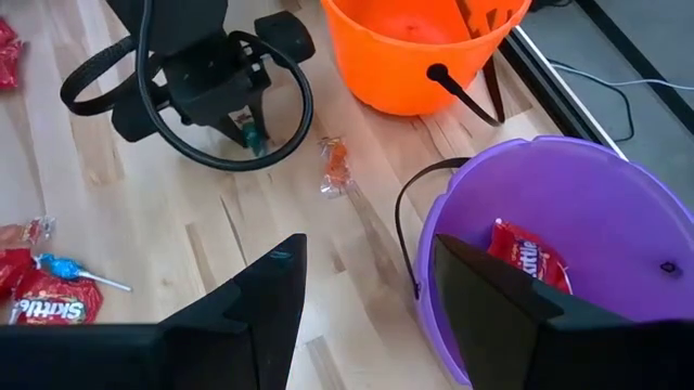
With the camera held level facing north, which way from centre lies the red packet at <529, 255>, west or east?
east

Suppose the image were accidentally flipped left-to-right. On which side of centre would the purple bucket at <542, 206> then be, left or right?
left

